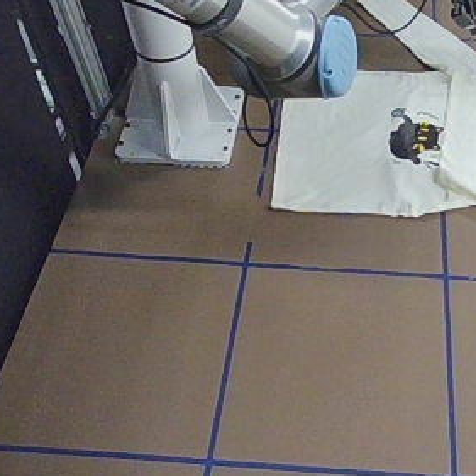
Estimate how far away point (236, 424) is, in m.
1.059
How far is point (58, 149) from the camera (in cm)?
138.0
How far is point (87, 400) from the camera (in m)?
1.085
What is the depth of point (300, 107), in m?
1.522
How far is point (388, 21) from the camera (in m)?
1.732
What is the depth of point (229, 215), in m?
1.327
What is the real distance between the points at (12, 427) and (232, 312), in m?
0.420
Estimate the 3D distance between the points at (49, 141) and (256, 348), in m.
0.656
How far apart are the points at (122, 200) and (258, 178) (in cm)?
29.6
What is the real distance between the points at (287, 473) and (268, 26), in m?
0.669
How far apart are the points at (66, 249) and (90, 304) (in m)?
0.149
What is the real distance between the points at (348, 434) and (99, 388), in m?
0.442
